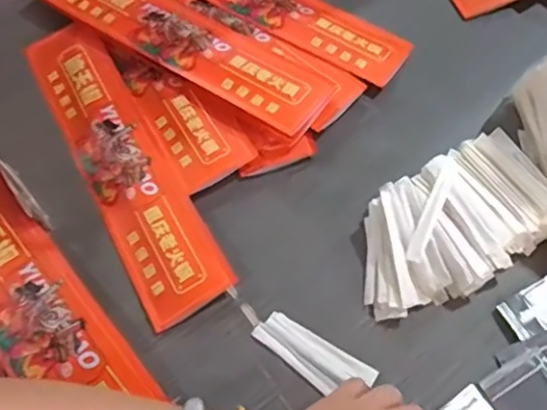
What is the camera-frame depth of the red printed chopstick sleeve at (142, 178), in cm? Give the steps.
Edges: (57, 30), (197, 311)
Actual span across the view ≈ 28.7 cm
Span in pixels = √((197 − 57)² + (311 − 30)²) = 314 px
Focal length ≈ 610 px
Distance = focal length × actual span ÷ span in pixels = 610 × 28.7 ÷ 314 = 55.8 cm
